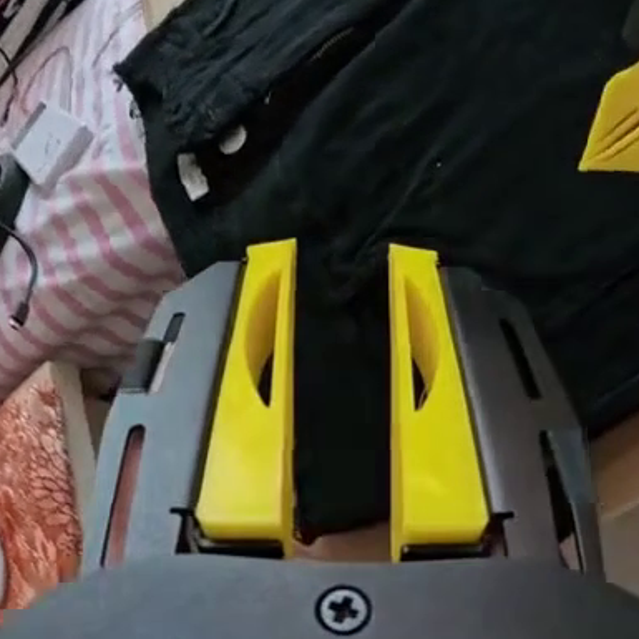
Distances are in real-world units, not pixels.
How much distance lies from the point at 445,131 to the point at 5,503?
63.1 cm

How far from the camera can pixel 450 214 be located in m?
0.26

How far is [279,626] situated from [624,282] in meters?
0.23

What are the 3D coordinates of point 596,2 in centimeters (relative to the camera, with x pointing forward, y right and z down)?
(22.4, 18.3, -20.0)

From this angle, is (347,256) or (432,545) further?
(347,256)

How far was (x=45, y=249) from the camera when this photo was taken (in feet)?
1.72

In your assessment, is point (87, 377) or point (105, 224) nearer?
point (105, 224)

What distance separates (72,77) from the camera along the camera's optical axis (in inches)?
25.82

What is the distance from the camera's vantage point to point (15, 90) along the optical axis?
79.3 centimetres

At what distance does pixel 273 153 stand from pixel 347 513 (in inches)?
9.60

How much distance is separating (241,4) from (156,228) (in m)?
0.26

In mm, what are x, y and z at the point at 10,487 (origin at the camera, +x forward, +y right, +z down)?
(491, -377, 219)

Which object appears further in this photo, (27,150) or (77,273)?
(27,150)

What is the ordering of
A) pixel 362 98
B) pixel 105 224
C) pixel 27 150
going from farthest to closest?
pixel 27 150 > pixel 105 224 > pixel 362 98

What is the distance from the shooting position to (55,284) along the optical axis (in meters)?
0.51

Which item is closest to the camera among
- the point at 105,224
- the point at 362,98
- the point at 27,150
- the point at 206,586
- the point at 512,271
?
the point at 206,586

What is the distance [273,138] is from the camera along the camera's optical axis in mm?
325

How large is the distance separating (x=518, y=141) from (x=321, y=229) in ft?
0.43

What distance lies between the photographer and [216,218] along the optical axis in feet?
1.10

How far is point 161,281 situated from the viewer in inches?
21.36

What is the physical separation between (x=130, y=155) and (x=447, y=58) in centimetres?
36.6

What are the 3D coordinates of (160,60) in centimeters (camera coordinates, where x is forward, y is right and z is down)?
(45.0, -18.1, -28.3)

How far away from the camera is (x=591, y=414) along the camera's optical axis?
204 millimetres
